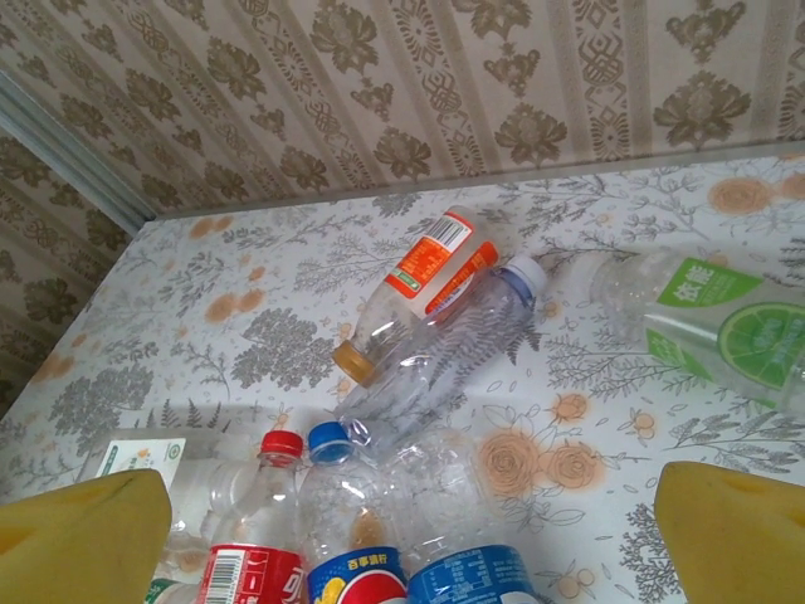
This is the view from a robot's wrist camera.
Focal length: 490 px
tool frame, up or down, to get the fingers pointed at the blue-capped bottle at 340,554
down

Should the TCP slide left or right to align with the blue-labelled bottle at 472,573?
right

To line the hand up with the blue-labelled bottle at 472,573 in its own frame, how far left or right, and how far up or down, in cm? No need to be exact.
right 3 centimetres and down 15 centimetres

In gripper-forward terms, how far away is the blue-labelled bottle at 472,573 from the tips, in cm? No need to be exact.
roughly 9 centimetres

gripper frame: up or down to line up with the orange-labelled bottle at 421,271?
down

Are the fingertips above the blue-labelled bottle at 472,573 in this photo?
yes

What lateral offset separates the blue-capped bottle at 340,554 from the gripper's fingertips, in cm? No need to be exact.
left 4 centimetres

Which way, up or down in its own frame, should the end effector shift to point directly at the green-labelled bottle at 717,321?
down

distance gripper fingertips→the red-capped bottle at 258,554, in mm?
roughly 247 millimetres

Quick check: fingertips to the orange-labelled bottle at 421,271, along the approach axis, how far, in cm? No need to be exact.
roughly 28 centimetres

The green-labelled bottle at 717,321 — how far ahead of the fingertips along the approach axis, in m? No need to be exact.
roughly 0.16 metres

